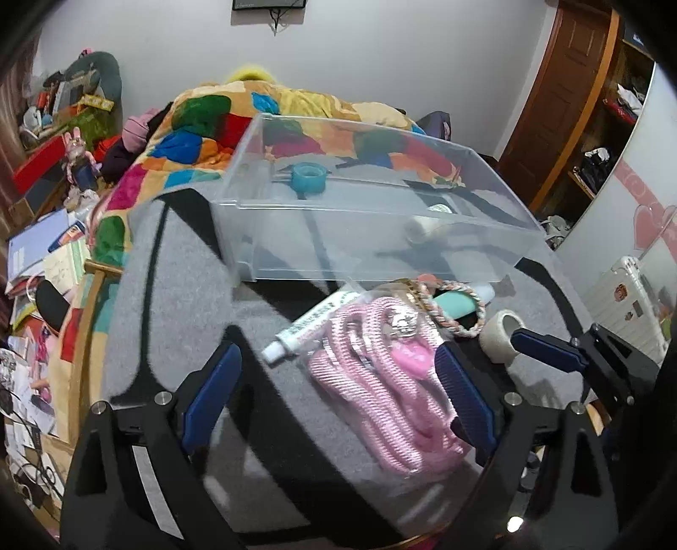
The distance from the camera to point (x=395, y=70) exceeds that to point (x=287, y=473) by 1.184 metres.
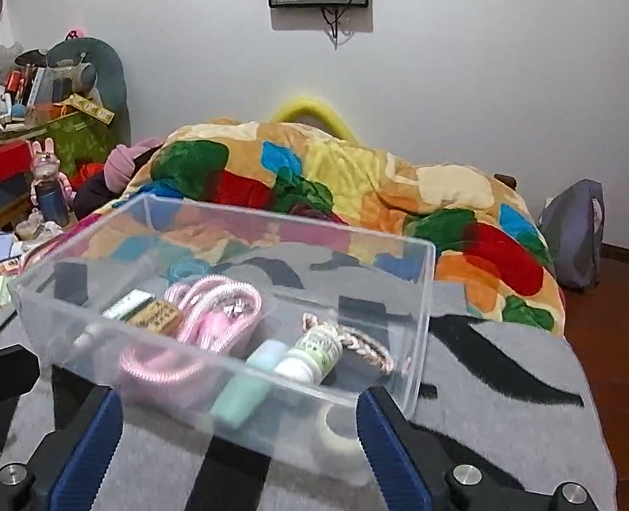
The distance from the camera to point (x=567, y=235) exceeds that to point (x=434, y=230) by 0.704 metres.
